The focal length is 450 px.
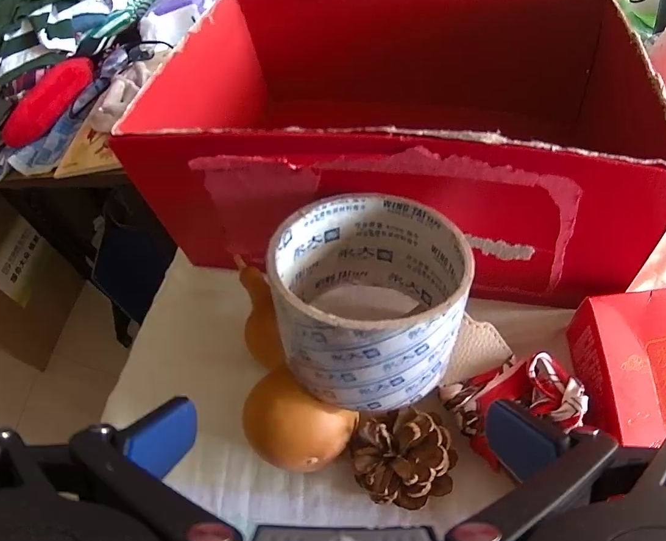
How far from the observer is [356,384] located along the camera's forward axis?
0.608 ft

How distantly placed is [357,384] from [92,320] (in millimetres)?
1367

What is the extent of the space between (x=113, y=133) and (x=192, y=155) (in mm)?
53

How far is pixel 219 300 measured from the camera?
0.310 metres

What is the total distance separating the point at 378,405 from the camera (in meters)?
0.198

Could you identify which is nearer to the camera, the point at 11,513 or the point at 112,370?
the point at 11,513

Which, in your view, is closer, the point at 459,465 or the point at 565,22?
the point at 459,465

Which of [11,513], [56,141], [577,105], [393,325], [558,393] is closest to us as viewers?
[11,513]

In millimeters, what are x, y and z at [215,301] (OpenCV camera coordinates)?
(-82, 21, 310)

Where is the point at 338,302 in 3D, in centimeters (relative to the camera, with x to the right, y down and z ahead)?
(0.3, 1.7, 24.3)

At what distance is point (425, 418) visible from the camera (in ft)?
0.709

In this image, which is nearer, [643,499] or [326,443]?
[643,499]

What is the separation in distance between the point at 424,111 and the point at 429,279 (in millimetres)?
213

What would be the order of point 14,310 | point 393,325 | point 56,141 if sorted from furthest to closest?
point 14,310
point 56,141
point 393,325

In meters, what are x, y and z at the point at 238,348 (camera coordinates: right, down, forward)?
(-0.061, 0.050, 0.287)

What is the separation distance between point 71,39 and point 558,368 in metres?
0.727

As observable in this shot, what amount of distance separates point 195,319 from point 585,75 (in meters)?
0.355

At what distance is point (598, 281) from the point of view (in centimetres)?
22.8

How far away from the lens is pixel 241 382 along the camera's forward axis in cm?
27.4

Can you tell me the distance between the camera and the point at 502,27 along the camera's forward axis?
292mm

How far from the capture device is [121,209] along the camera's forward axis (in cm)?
89.9

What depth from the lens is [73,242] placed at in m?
1.166

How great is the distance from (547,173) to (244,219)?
0.536 ft
